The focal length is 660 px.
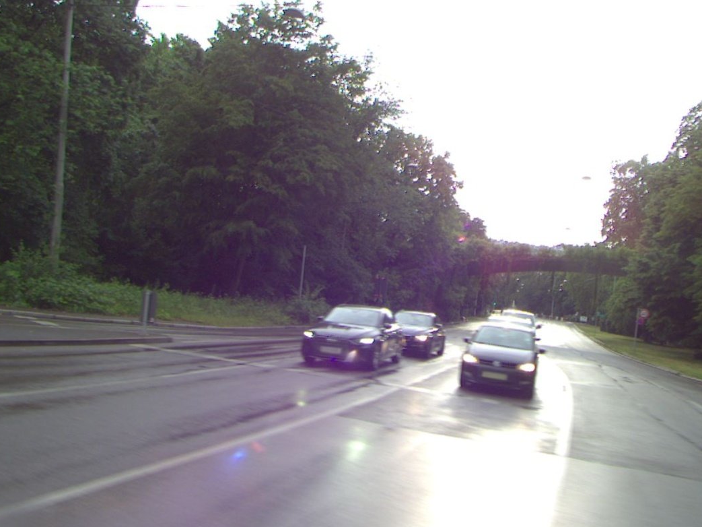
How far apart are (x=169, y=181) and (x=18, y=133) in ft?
41.8

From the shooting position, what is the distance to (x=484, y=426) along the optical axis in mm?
9667

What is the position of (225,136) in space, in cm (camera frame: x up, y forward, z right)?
(716, 4025, -732)

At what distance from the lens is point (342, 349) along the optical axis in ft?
48.4

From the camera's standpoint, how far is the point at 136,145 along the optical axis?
3990cm

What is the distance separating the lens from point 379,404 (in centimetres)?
1066

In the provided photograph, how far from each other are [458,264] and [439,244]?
3093mm

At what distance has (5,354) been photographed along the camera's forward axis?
447 inches

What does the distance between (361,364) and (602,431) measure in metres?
5.80

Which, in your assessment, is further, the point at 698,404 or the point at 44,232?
the point at 44,232

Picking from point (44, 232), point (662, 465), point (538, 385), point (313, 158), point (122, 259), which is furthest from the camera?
point (122, 259)

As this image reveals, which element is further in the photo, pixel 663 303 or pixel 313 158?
pixel 663 303

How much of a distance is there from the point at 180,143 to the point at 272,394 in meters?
31.1

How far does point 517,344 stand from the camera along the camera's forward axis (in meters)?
15.4

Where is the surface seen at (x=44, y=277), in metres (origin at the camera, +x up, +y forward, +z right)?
(-0.46, 22.41, -9.97)

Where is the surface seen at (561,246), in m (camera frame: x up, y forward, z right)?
(1.67, 66.37, 21.40)

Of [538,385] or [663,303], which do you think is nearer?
[538,385]

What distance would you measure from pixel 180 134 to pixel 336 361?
27.6m

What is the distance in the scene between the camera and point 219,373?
12.1m

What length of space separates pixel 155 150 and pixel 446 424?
1520 inches

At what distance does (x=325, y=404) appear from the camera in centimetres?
1007

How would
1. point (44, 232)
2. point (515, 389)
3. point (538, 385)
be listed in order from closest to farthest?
point (515, 389) < point (538, 385) < point (44, 232)

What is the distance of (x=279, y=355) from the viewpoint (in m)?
17.0
